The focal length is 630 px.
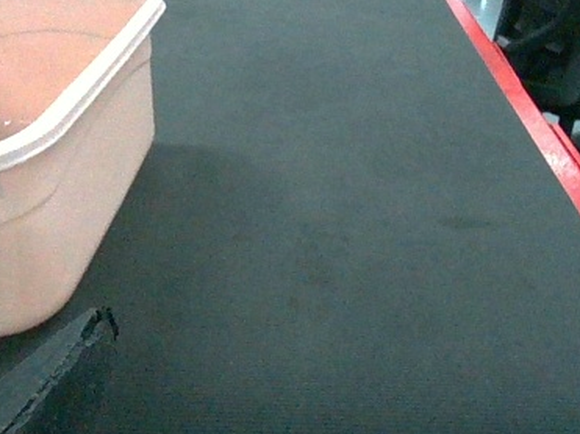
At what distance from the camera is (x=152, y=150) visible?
606 millimetres

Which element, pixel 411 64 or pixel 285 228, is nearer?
pixel 285 228

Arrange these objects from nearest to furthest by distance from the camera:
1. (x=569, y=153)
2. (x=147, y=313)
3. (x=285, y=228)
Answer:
(x=147, y=313) → (x=285, y=228) → (x=569, y=153)

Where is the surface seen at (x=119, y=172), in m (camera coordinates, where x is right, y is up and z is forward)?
(-0.132, 0.034, 0.485)

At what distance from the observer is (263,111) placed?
0.688 metres

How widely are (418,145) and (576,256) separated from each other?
0.202m

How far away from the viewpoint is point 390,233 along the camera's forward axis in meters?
0.490

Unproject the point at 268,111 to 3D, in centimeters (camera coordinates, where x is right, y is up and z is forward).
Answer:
(-2.5, 11.6, 68.8)

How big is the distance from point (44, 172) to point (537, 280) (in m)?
0.332

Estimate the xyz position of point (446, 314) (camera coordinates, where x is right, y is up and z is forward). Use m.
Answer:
(0.103, -0.065, 0.416)

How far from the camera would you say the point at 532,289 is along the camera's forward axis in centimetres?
43.3

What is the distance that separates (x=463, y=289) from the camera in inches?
17.16

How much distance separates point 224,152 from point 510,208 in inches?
10.59

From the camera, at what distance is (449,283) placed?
17.35 inches

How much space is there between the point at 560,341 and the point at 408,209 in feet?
0.545

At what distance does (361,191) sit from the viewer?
54.3 cm

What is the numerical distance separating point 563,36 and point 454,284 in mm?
1401

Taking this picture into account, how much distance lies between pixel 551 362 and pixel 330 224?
19.4 centimetres

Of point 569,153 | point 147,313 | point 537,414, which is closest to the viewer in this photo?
point 537,414

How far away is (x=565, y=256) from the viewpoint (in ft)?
1.518

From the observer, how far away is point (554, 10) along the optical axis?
1.581 metres

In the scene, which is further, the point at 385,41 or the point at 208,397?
the point at 385,41

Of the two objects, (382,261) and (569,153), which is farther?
(569,153)
